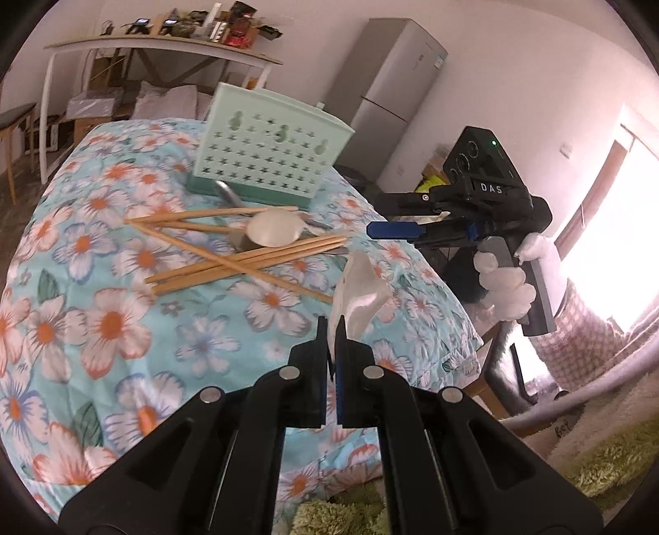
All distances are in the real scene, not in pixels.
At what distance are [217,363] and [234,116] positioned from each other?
0.811 feet

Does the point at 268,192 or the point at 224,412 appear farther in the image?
the point at 268,192

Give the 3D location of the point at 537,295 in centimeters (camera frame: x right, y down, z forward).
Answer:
(19.8, 3.2, 18.1)

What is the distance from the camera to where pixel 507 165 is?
0.187 m

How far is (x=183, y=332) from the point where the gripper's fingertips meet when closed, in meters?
0.104

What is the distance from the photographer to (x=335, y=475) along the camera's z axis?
163mm

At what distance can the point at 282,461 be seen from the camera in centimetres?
11.7

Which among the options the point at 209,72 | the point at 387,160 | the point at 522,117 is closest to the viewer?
the point at 522,117

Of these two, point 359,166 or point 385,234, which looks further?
point 359,166

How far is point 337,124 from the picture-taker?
0.289 m

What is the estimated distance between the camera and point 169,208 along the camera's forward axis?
22.2cm

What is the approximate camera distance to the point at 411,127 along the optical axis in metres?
2.122

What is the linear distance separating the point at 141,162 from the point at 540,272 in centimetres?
47.9

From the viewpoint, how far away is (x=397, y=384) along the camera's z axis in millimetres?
71

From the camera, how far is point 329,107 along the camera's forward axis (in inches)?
81.69

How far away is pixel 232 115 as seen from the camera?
231 millimetres

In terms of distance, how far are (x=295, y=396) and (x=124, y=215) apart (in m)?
0.237

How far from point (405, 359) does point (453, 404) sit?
7.16 inches

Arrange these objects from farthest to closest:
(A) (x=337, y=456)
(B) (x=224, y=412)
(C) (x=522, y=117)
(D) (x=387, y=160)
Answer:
(D) (x=387, y=160) > (C) (x=522, y=117) > (A) (x=337, y=456) > (B) (x=224, y=412)

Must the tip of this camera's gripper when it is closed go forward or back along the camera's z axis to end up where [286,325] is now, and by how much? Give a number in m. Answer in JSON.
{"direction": "forward", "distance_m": 0.069}

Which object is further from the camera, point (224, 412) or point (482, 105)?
point (482, 105)

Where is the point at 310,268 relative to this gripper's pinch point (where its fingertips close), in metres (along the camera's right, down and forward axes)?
(-0.021, -0.028, 0.139)

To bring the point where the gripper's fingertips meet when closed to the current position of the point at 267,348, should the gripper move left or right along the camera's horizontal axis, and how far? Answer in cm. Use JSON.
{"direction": "left", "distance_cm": 4.7}

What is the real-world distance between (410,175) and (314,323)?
7.552ft

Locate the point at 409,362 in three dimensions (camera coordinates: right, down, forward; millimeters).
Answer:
(78, 99, 229)

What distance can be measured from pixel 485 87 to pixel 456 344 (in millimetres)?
2275

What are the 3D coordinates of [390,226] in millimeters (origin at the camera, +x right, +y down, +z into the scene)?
(59, -36, 244)
